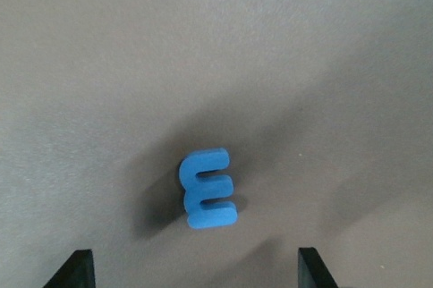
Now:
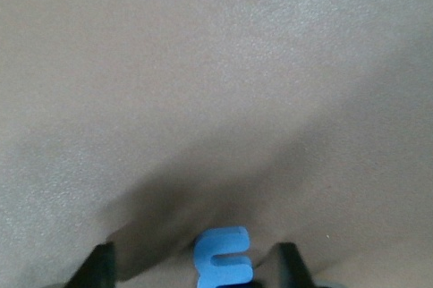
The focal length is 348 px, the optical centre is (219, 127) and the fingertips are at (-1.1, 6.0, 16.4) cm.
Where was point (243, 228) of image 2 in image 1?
[224, 149]
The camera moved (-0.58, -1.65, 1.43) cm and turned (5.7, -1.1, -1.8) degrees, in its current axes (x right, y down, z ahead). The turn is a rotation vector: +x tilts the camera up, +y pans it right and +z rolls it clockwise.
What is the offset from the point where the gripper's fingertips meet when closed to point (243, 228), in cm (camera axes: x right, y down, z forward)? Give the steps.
Same point in image 1: (224, 149)
Lens distortion: small
Without the rotation = (224, 149) rotated by (-5.7, 1.1, 1.8) degrees = (230, 184)
Disparity in y = 184 - 228 = -44 px
Pixels from centre = 184 - 127 = 57 px
Depth = (focal length × move down - pixels from centre × move ahead) / disparity = (348 × (-1.65) - 57 × 1.43) / (-44) = (-574.2 - 81.51) / (-44) = -655.71 / (-44) = 14.9 cm
Right of the camera = (x - centre x) × depth / focal length = (243 - 219) × 14.9 / 348 = 1.0 cm
Down from the camera = (y - centre y) × depth / focal length = (228 - 127) × 14.9 / 348 = 4.3 cm
Offset = (right, down, depth) - fingertips = (1.0, 4.3, 14.9) - (-1.1, 6.0, 16.4) = (2.1, -1.7, -1.5) cm
Between the fingers? maybe
